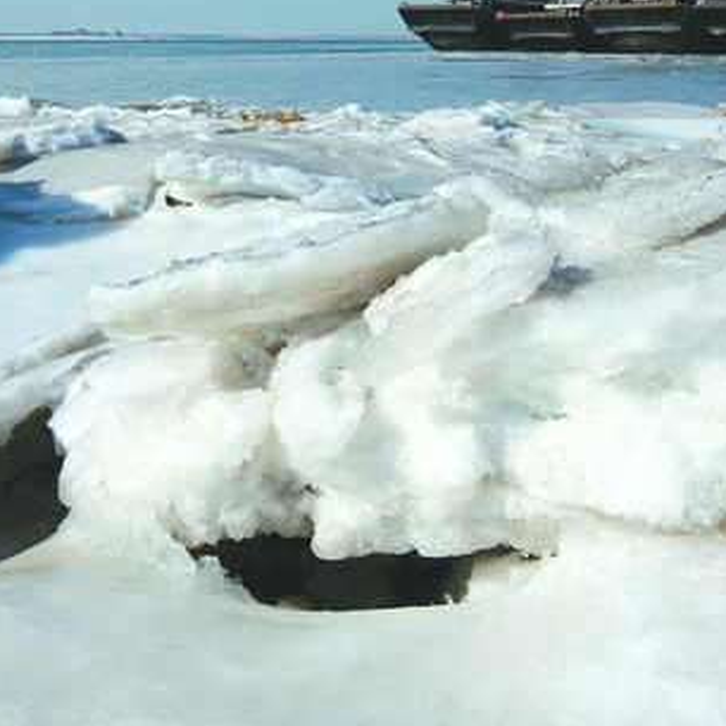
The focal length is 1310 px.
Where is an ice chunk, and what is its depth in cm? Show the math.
Position in the image: (291, 270)
Edges: (101, 322), (486, 217)
Span in the image = √((486 - 101)² + (322 - 217)²) = 399 px
True span ≈ 110.0 cm
Depth = focal length · true span / span in the image = 1310 · 110.0 / 399 = 361.2 cm
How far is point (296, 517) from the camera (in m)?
3.586
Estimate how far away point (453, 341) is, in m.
3.510
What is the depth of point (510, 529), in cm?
351.7
